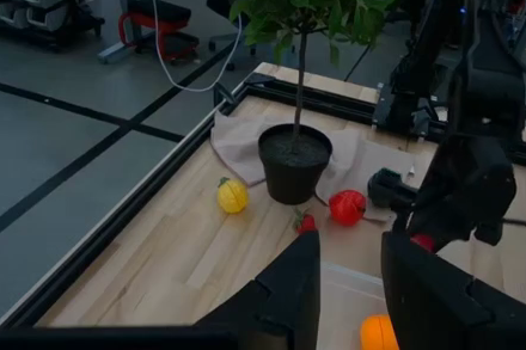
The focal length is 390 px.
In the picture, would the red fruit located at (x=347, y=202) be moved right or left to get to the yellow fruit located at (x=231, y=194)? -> Left.
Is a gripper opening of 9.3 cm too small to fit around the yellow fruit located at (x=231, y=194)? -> No.
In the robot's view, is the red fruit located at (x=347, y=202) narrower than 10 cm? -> Yes.
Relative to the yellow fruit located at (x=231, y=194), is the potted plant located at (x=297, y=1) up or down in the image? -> Up.
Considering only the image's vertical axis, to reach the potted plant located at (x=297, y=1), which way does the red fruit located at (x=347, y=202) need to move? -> Up.
